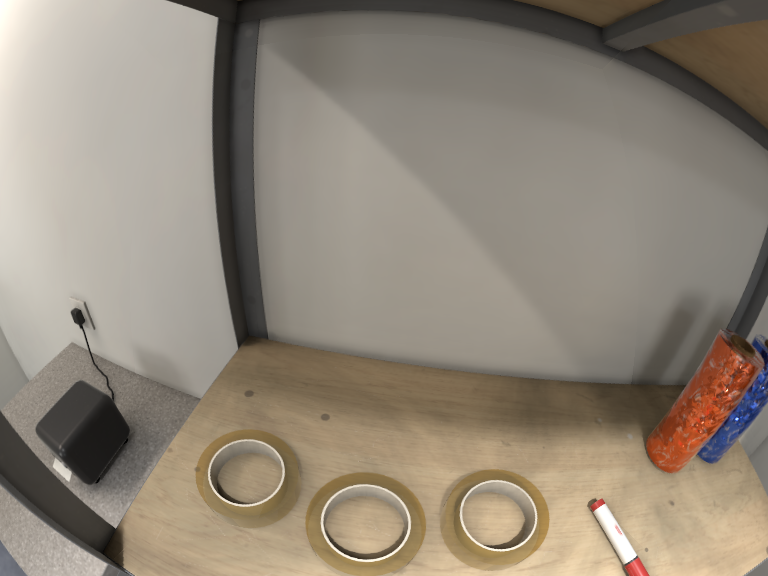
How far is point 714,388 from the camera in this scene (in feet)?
0.714

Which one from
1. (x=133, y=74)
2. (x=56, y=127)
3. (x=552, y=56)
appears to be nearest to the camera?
(x=552, y=56)

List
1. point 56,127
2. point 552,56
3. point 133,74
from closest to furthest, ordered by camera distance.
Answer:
1. point 552,56
2. point 133,74
3. point 56,127

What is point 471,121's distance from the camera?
1.013 feet

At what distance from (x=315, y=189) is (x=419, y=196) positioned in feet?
0.407

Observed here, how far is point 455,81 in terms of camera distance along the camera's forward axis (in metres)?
0.290

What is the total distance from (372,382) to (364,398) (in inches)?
1.26

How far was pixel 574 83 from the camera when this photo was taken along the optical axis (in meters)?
0.265

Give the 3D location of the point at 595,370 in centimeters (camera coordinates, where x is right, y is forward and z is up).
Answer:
(34.3, 43.5, -13.4)

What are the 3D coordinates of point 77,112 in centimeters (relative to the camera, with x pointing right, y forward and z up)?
(-56.8, 33.9, 32.5)

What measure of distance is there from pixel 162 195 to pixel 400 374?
45.0 centimetres

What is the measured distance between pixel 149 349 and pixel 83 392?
0.627ft

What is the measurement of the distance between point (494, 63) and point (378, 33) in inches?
5.08

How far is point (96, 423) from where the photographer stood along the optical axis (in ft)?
1.245

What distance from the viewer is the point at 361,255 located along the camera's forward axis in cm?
40.3

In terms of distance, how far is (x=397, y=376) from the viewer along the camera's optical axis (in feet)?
1.452

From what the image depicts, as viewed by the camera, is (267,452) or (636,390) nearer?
(267,452)

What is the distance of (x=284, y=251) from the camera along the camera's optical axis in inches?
16.35

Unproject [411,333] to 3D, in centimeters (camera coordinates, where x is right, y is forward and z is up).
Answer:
(3.8, 44.7, -6.4)

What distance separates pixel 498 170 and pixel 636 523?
17.65 inches

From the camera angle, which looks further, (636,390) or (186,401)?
(186,401)

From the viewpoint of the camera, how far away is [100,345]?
0.627 metres
